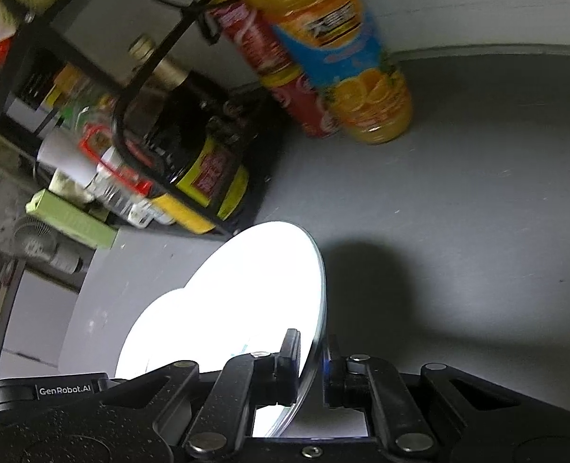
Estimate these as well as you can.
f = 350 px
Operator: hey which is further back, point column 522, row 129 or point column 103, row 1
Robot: point column 103, row 1
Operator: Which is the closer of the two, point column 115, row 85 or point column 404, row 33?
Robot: point column 115, row 85
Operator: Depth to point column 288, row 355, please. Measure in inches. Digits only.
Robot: 4.1
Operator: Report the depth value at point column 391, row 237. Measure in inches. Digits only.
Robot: 11.1
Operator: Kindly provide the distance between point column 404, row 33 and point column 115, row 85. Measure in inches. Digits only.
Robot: 10.4
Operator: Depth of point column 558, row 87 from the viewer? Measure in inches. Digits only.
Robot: 9.2
